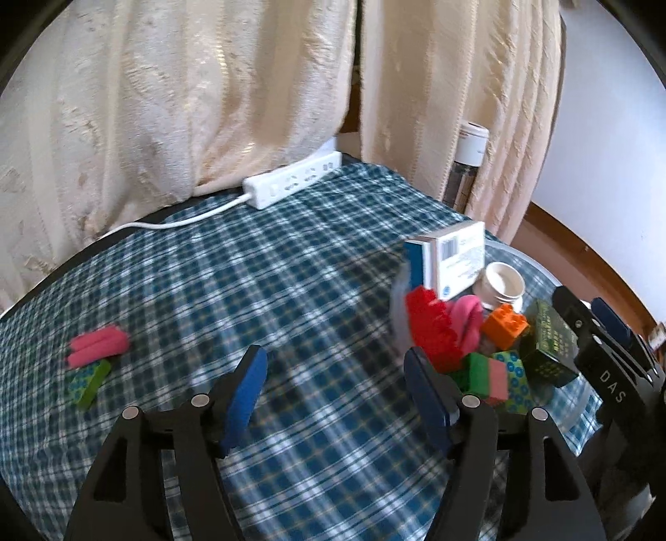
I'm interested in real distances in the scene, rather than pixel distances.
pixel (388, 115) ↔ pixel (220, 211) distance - 0.404 meters
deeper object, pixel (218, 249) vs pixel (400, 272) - Pixel (218, 249)
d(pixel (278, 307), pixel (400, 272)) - 0.115 meters
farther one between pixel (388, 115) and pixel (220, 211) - Pixel (388, 115)
